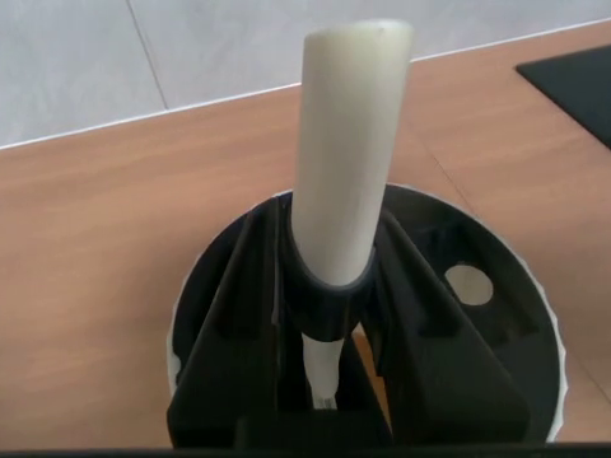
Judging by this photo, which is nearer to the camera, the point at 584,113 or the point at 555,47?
the point at 584,113

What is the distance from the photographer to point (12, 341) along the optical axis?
1.231ft

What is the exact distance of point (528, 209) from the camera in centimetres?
37.4

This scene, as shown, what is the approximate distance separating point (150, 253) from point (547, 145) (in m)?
0.441

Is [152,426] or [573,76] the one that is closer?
[152,426]

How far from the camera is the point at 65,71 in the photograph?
548 mm

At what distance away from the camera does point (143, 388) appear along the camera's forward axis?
34.6cm

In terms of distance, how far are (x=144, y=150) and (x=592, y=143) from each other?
536 millimetres

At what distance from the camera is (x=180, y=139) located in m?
0.573

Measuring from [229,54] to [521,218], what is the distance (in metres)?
0.450

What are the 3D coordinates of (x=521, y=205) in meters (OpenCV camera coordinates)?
(0.195, -0.021, 0.378)

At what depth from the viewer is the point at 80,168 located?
0.536 meters

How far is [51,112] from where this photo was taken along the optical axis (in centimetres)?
58.4

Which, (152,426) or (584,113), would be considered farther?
(584,113)

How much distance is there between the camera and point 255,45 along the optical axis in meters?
0.597

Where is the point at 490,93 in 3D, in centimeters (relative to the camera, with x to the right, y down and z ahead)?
(23.6, -17.3, 53.3)

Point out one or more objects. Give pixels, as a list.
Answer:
- utensil [349,140]

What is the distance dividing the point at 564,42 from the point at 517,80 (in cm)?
14.7
